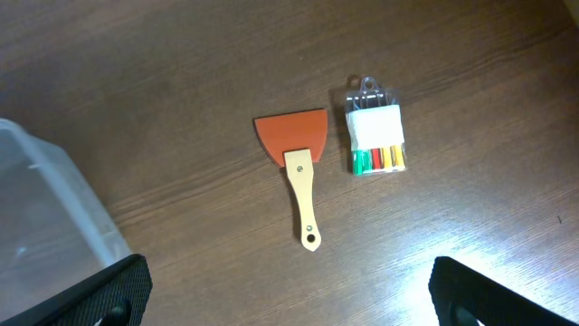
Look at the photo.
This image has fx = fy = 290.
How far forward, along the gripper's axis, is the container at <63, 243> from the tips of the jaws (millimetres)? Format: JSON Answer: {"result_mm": 232}
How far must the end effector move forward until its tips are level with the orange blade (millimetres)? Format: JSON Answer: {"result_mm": 304}
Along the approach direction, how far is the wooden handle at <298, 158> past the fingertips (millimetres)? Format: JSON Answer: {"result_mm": 278}
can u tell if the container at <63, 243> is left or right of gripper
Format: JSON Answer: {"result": "left"}
